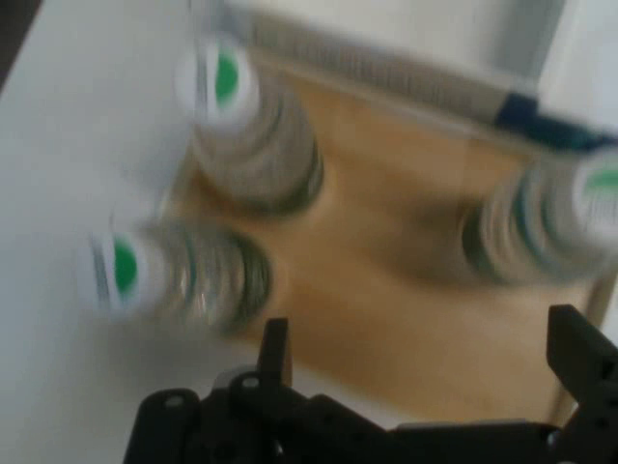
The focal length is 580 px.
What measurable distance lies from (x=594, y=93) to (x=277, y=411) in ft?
1.230

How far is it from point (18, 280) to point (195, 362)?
0.489 feet

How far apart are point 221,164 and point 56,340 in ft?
0.799

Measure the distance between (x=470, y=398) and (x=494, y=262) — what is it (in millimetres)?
129

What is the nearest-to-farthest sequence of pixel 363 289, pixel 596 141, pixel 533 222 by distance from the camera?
1. pixel 533 222
2. pixel 596 141
3. pixel 363 289

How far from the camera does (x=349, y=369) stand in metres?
0.407

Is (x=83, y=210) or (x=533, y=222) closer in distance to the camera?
(x=533, y=222)

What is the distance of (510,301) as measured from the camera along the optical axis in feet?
1.306

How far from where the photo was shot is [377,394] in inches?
15.87

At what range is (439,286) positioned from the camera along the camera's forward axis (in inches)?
15.90

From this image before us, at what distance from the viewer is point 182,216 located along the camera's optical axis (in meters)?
0.427

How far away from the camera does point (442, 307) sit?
1.320 feet

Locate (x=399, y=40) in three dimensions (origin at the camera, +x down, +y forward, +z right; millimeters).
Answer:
(-138, 423, 65)

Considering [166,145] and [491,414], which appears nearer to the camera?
[491,414]

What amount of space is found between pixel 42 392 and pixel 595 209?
38.7cm

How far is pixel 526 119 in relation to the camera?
1.212 ft

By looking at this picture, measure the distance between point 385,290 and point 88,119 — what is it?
258 millimetres

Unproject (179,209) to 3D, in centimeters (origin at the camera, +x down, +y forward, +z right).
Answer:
(-1.6, 42.9, -9.6)

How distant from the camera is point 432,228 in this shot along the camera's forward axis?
1.340 ft

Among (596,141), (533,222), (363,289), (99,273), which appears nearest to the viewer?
(99,273)

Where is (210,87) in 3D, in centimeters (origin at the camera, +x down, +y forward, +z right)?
(-5.8, 23.7, -4.0)

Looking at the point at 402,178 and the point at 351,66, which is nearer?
the point at 351,66

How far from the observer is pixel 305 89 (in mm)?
426
